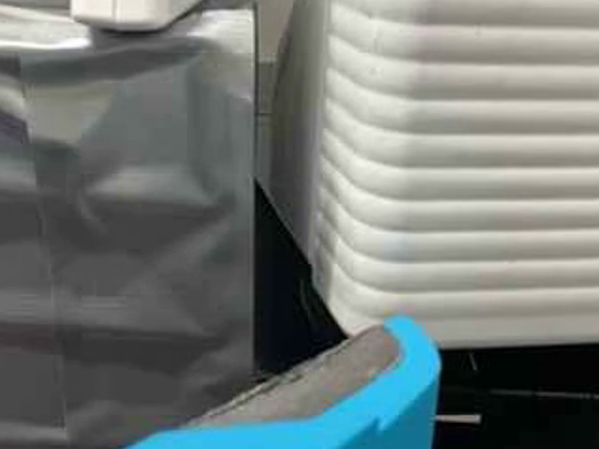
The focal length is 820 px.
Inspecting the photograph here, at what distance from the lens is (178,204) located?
202 mm

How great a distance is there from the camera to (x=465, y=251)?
19.5 centimetres

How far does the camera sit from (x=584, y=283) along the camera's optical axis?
7.82 inches

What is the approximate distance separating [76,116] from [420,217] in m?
0.084

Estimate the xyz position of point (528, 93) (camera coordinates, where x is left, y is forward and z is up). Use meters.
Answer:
(-0.049, 0.178, 0.028)

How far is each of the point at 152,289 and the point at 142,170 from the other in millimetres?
33

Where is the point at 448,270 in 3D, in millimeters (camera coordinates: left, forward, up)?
(-36, 197, -11)

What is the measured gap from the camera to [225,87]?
0.191 meters

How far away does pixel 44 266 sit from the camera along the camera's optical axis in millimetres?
211

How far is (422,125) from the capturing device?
180 mm

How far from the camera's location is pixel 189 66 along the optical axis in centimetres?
18.9

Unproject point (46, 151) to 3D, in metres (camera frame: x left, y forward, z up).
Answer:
(0.061, 0.199, 0.018)

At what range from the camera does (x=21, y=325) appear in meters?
0.219

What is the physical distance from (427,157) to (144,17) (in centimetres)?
6.8

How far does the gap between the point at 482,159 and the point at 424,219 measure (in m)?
0.019

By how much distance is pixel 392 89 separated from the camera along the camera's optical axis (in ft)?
0.577
